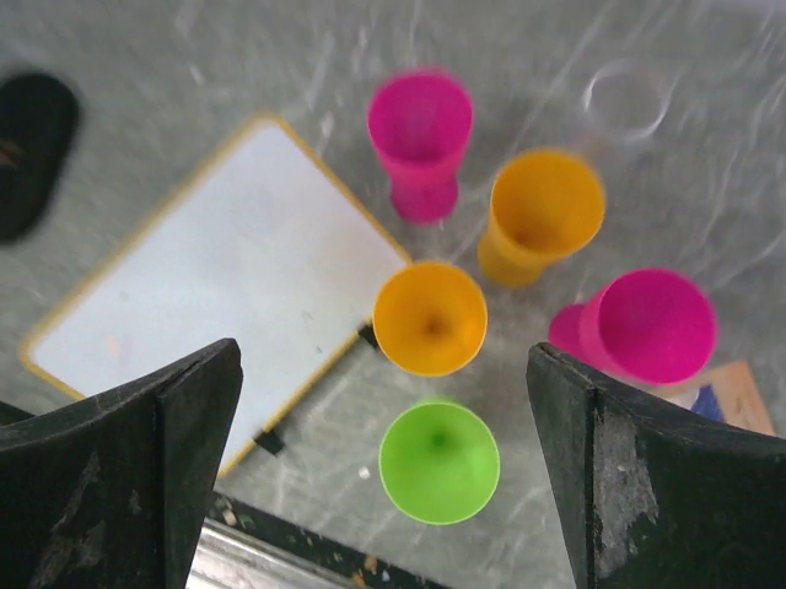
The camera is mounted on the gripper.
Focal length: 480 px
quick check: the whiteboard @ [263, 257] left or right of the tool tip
Left.
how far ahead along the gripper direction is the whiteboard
22.2 centimeters.
